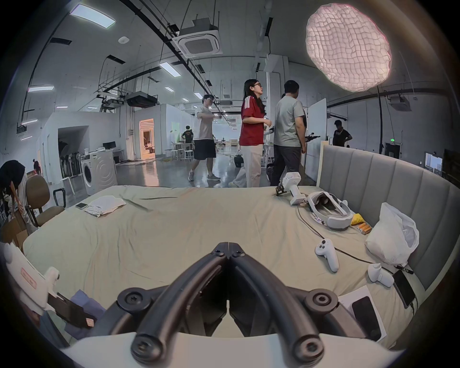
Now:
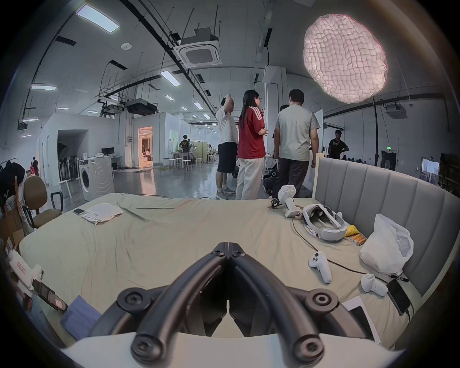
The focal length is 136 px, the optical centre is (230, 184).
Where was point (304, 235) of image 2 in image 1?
[310, 222]
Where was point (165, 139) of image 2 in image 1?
[166, 130]
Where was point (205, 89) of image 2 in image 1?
[205, 79]
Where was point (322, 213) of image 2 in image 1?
[327, 201]
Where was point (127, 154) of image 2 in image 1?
[129, 147]
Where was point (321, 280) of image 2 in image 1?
[328, 269]
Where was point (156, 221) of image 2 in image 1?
[159, 211]
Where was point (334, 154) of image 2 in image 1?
[338, 144]
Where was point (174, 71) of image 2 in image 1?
[173, 62]
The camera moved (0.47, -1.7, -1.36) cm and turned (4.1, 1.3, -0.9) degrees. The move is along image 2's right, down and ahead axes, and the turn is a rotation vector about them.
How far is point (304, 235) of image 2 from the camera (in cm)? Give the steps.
Same point in image 1: (310, 222)
Lens distortion: too large to triangulate
Estimated depth ≈ 54.1 cm
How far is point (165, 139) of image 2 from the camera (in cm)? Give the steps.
Same point in image 1: (166, 130)
Lens distortion: too large to triangulate
Estimated depth ≈ 608.0 cm
